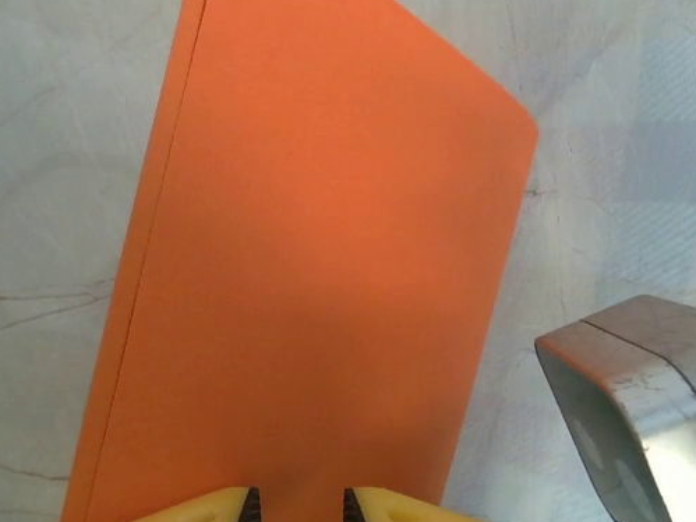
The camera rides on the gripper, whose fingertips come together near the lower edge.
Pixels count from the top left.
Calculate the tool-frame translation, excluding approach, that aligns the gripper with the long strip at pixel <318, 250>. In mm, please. right by 3 millimeters, then up by 40 millimeters
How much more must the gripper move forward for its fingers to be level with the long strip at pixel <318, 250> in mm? 21 millimeters
